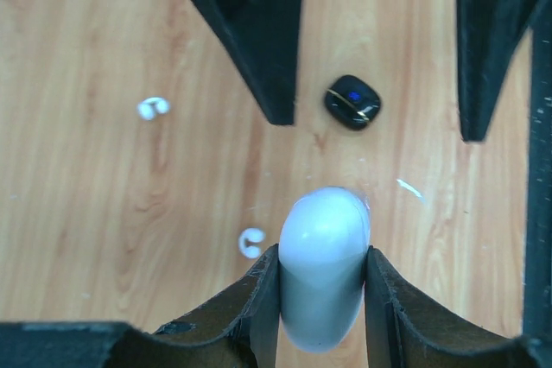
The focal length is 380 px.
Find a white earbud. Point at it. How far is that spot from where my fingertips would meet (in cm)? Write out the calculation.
Where the fingertips would meet: at (324, 254), depth ~ 14.9 cm
White earbud: at (155, 105), depth ~ 37.4 cm
Forward = object depth - fingertip depth = 37.4 - 14.9 = 22.5 cm
Right of the fingertips ~ -17.3 cm
Down from the fingertips ~ -12.3 cm
Distance = sqrt(forward**2 + right**2 + down**2) = sqrt(22.5**2 + (-17.3)**2 + (-12.3)**2) = 30.9 cm
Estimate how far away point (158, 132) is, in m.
0.373
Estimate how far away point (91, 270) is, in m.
0.356
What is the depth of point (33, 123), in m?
0.377
